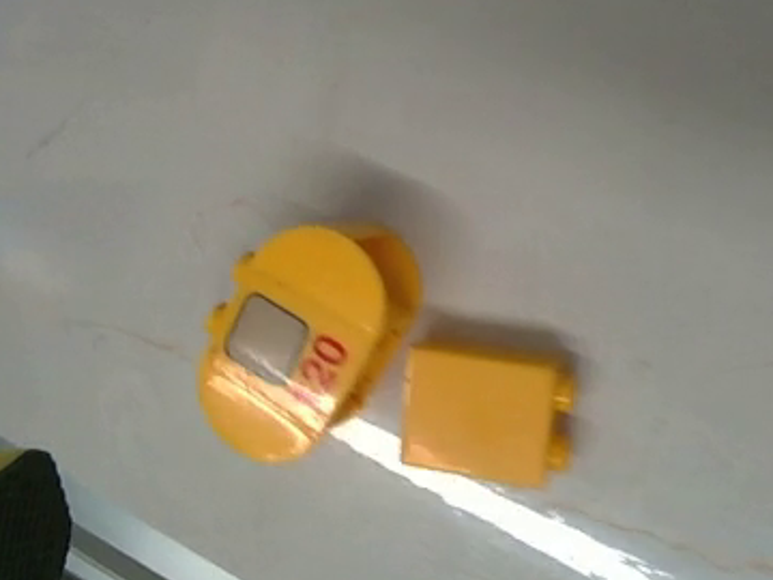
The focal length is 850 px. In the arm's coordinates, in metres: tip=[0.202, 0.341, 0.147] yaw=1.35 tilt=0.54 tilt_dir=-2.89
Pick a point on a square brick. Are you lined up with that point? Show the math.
Square brick: pixel (484, 413)
Where the gripper would land: (572, 328)
Offset right in the image ≈ -0.020 m
Offset up in the image ≈ -0.021 m
Image right, in the arm's axes = (cos(yaw), sin(yaw)) = (cos(1.35), sin(1.35)) = (0.219, 0.976)
Image up, in the arm's axes = (-sin(yaw), cos(yaw)) = (-0.976, 0.219)
Move = offset right × image right + offset up × image up = -0.020 × (0.219, 0.976) + (-0.021) × (-0.976, 0.219) = (0.016, -0.024) m
New position = tip + move = (0.202, 0.341) + (0.016, -0.024) = (0.218, 0.317) m
Length of the move = √(0.016² + (-0.024)²) = 0.029 m
Lined up (within 0.02 m)? 0.029 ≥ 0.02, so no
